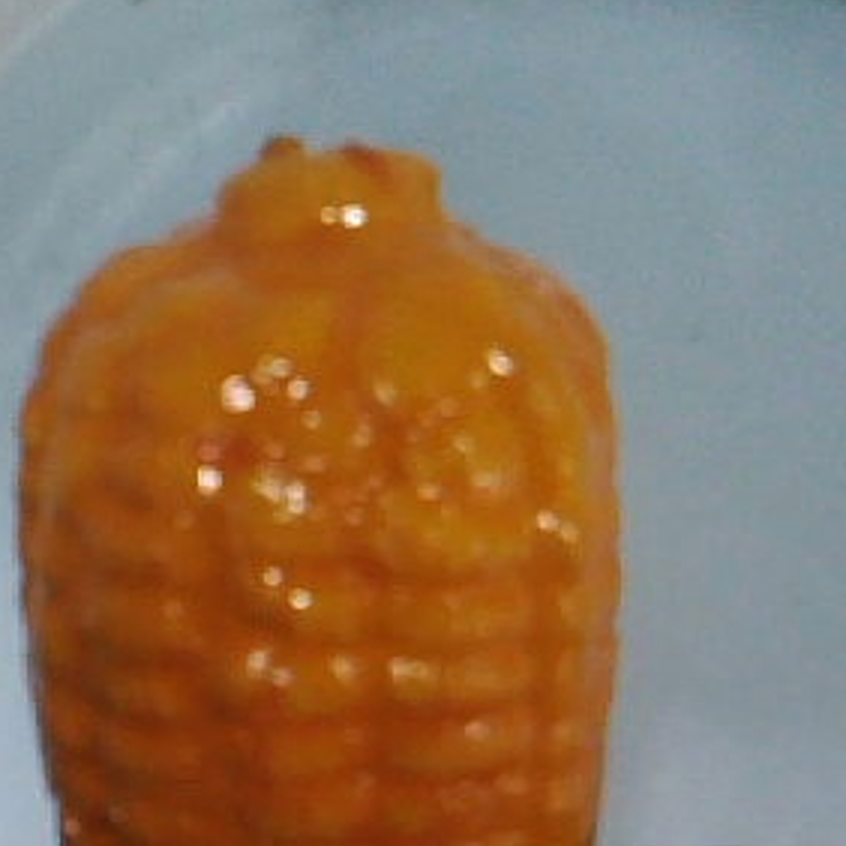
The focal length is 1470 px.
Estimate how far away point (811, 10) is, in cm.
13.6
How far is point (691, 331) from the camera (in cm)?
14.5
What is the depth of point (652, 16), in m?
0.14
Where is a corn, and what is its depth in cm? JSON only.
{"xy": [316, 424], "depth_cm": 8.7}
